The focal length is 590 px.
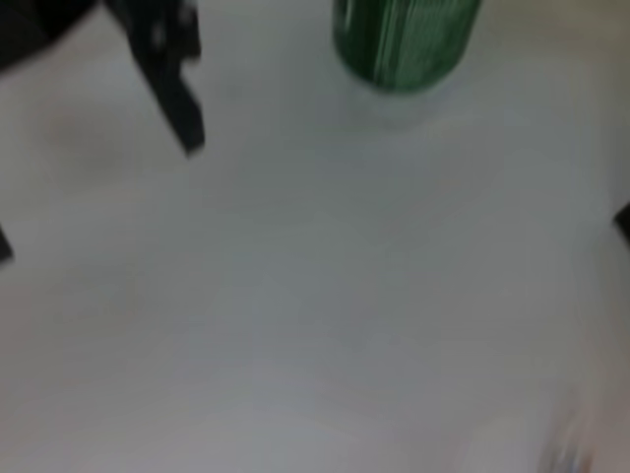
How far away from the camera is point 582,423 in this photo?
0.242 metres

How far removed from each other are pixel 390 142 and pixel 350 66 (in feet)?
0.165

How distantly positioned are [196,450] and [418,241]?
12.8 cm

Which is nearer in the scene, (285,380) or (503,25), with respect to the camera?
(285,380)

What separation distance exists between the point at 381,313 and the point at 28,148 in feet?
0.592

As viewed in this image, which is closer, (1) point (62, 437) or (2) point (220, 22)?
(1) point (62, 437)

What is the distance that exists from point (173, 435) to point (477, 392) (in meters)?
0.124

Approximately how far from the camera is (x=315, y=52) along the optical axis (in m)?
0.295

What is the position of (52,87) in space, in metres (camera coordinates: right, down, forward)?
(-0.130, -0.073, 0.290)

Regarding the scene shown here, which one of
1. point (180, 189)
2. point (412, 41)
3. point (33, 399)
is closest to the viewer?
point (412, 41)

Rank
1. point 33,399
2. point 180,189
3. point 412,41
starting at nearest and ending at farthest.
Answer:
point 412,41
point 33,399
point 180,189

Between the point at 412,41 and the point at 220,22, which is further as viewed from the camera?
the point at 220,22

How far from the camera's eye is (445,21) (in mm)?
213

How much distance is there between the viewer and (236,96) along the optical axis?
28.8 cm

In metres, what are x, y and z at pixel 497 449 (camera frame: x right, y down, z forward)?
(0.070, 0.084, 0.239)

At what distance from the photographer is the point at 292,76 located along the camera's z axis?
0.292 meters

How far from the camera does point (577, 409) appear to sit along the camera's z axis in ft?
0.801

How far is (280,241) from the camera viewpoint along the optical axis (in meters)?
0.266

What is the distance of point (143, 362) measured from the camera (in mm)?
250

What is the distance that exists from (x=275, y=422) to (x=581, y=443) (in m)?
0.122

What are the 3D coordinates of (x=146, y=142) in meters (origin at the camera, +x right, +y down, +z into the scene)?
(-0.082, -0.045, 0.281)

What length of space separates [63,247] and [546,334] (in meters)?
0.212

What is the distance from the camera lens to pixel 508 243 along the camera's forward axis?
0.266m
